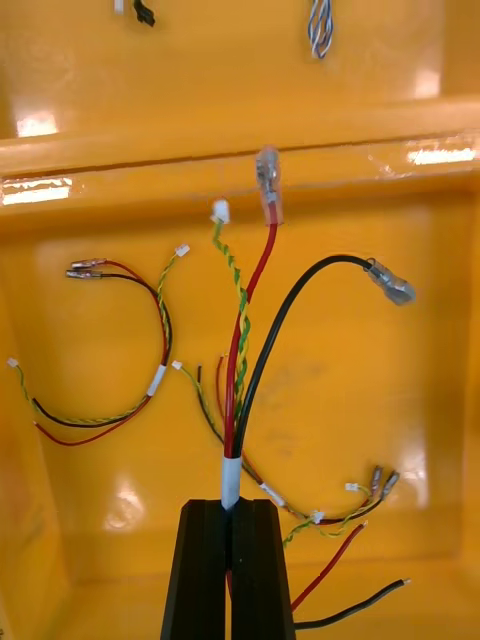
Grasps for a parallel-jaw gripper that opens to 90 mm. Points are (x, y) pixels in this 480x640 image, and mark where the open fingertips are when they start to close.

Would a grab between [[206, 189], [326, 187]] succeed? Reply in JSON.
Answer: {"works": true}

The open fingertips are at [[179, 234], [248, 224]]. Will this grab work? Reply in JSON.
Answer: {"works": false, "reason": "misses"}

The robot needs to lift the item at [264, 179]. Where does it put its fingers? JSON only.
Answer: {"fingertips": [[231, 192], [301, 185]]}

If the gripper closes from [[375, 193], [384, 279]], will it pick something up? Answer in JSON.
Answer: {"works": false, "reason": "finger_hits_object"}

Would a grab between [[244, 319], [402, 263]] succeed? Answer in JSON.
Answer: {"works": true}

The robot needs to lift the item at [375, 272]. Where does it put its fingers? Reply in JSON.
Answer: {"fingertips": [[342, 225], [369, 333]]}

